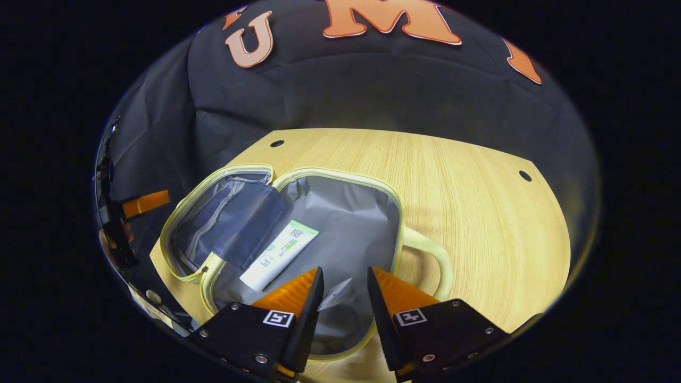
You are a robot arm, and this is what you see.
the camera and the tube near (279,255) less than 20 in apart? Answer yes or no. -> Yes
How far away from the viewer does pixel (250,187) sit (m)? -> 0.34 m
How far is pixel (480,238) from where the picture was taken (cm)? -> 22 cm
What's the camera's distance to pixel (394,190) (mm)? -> 232 mm
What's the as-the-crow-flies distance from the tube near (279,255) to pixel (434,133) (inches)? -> 21 in
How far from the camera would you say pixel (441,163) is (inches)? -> 15 in
